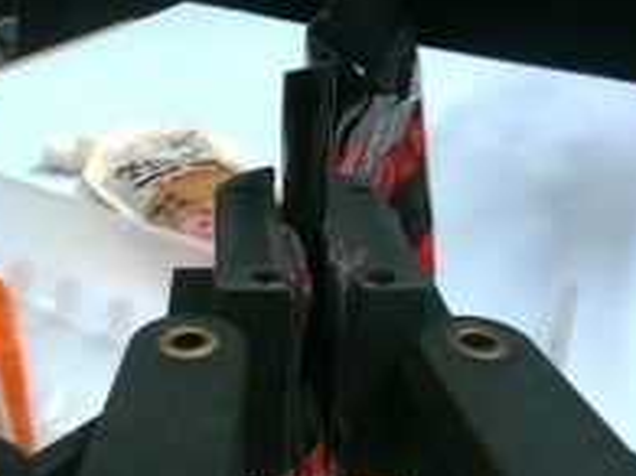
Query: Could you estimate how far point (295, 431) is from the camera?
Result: Point (295, 431) sits about 0.090 metres away.
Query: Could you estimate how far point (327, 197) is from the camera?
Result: Point (327, 197) sits about 0.101 metres away.
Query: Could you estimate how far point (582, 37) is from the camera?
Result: Point (582, 37) sits about 1.174 metres away.
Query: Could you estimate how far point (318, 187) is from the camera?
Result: Point (318, 187) sits about 0.095 metres away.
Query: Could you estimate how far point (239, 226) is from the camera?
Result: Point (239, 226) sits about 0.093 metres away.
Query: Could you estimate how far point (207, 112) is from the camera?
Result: Point (207, 112) sits about 0.480 metres away.
